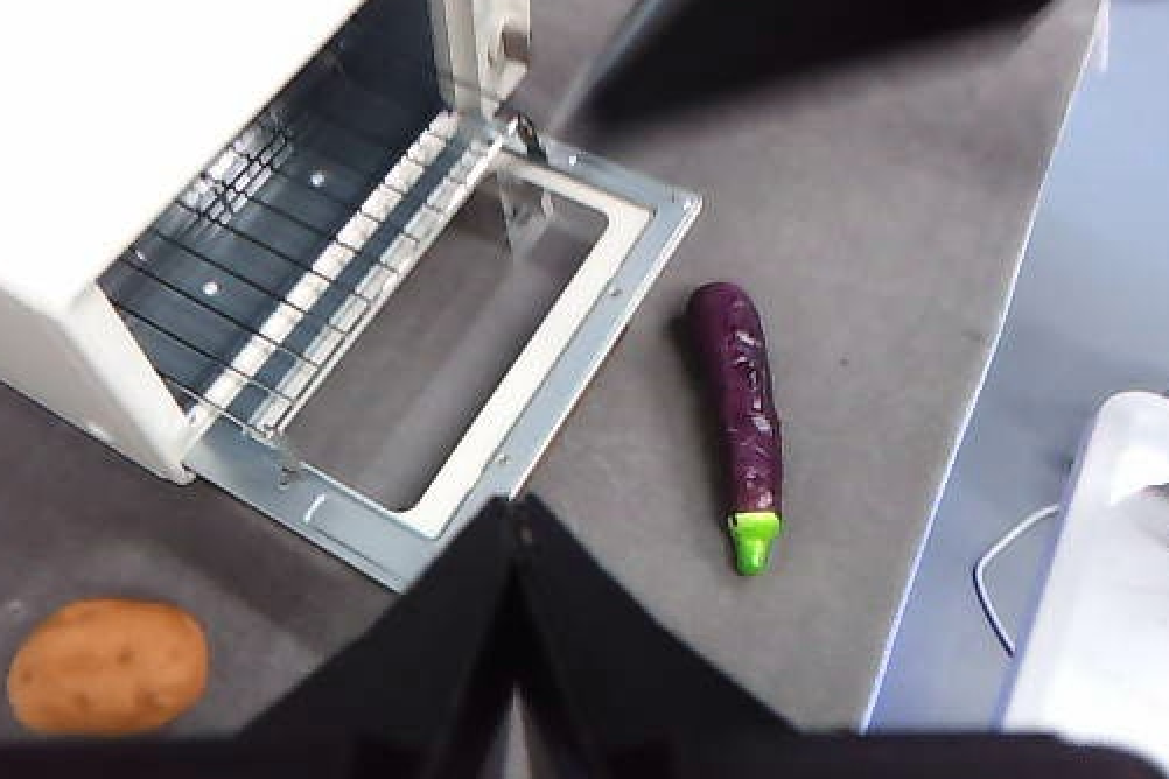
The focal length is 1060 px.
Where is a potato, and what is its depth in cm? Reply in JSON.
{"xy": [110, 668], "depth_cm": 49.8}
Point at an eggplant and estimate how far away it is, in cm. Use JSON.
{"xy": [740, 418], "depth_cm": 57.1}
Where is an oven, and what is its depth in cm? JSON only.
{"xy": [145, 108], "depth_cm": 46.8}
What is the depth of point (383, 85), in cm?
71.3
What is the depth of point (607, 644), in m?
0.09
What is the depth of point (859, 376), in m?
0.62
